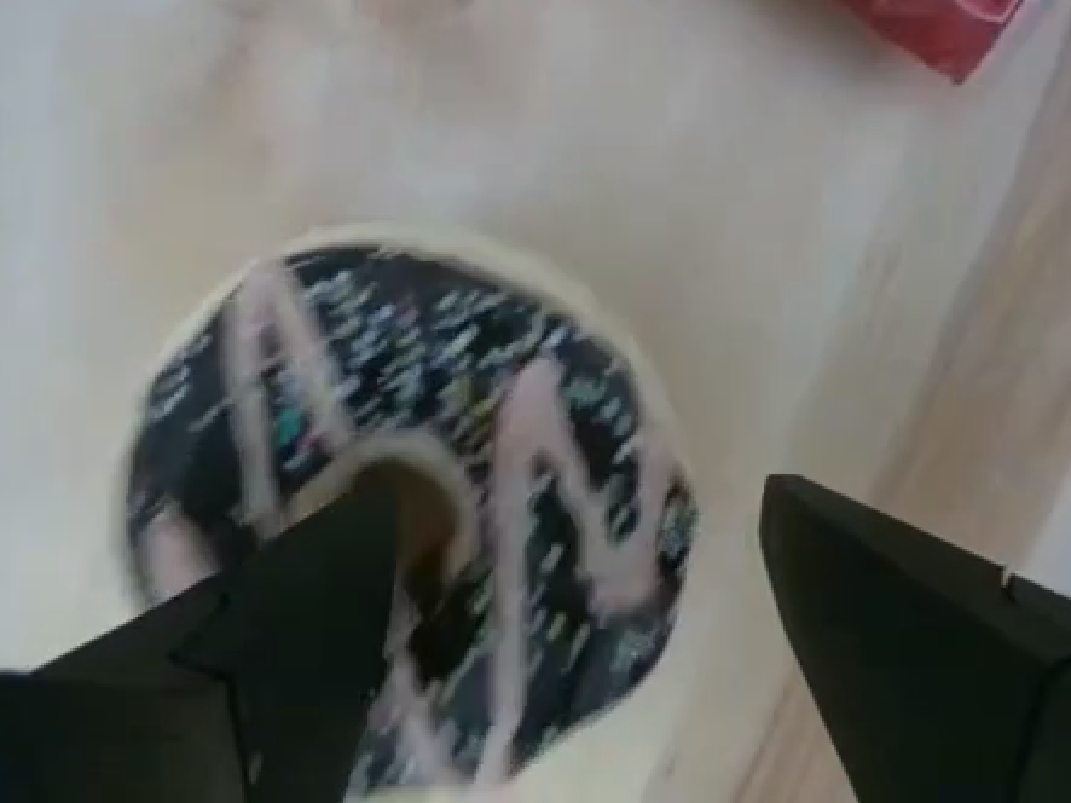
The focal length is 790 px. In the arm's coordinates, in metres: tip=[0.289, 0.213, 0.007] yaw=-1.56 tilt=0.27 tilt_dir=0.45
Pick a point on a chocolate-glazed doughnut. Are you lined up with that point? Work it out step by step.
Chocolate-glazed doughnut: pixel (392, 501)
Spot straight below the gripper: (590, 512)
Offset right in the image ≈ -0.024 m
Offset up in the image ≈ 0.004 m
Image right, in the arm's axes = (cos(yaw), sin(yaw)) = (cos(-1.56), sin(-1.56)) = (0.011, -1.000)
Image up, in the arm's axes = (-sin(yaw), cos(yaw)) = (1.000, 0.011)
Move = offset right × image right + offset up × image up = -0.024 × (0.011, -1.000) + 0.004 × (1.000, 0.011) = (0.004, 0.024) m
Target = tip + move = (0.289, 0.213) + (0.004, 0.024) = (0.293, 0.237) m
Length of the move = √(0.004² + 0.024²) = 0.024 m
Lined up (within 0.02 m)? 0.024 ≥ 0.02, so no
